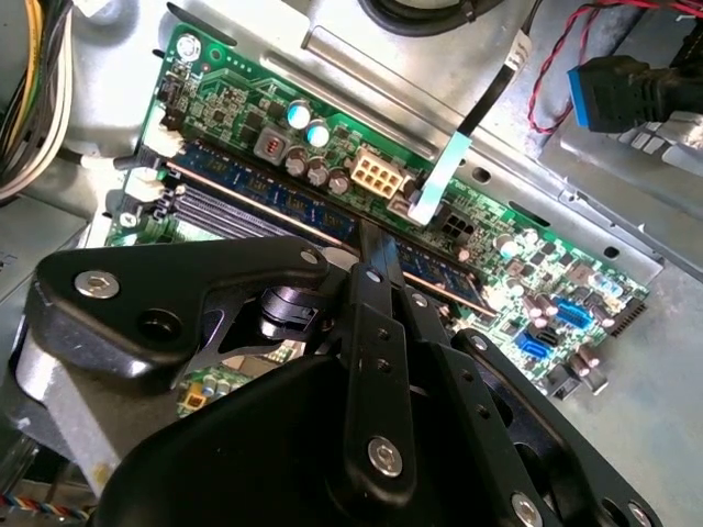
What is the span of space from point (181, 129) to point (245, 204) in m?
0.036

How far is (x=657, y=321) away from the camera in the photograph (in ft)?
0.709

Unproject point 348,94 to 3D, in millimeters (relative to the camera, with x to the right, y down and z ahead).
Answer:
(-1, -65, 169)

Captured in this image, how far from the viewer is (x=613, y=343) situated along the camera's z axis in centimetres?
23.1

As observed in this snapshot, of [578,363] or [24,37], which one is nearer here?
[24,37]

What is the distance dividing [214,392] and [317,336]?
0.449 feet

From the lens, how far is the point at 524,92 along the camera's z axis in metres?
0.180

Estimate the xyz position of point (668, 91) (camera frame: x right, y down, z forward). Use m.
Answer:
(0.089, -0.048, 0.120)

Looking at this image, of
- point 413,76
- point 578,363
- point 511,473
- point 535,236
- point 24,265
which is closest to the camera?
point 511,473

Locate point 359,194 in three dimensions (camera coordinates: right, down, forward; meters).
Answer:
(0.004, -0.028, 0.178)

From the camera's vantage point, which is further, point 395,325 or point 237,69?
point 237,69

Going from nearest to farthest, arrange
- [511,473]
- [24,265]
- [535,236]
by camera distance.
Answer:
[511,473], [24,265], [535,236]

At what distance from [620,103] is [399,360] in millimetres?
111

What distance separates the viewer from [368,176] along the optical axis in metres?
0.170

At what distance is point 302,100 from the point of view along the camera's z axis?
6.35 inches

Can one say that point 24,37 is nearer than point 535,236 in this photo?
Yes

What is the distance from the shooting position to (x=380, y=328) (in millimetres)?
94

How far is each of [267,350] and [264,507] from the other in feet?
0.182

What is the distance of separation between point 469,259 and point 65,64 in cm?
17.9

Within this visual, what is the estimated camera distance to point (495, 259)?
0.666 feet

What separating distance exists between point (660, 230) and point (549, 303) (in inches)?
3.54

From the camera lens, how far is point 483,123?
18.6cm

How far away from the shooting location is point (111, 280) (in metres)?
0.072
